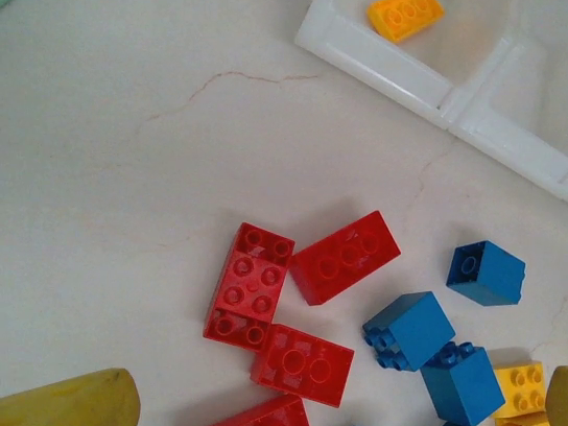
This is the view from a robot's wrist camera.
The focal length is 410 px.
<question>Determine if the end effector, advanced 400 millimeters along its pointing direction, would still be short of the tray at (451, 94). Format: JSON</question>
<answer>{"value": false}</answer>
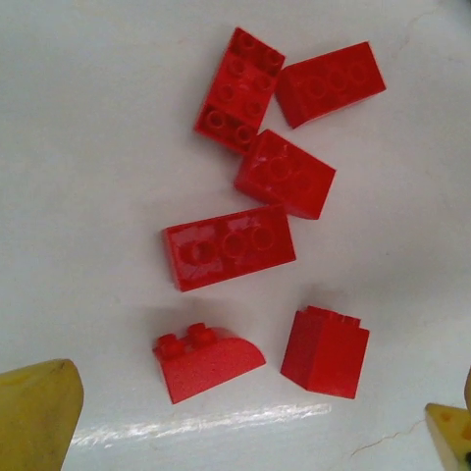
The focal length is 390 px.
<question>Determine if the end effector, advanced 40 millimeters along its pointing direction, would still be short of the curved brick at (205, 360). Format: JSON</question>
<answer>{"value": true}</answer>
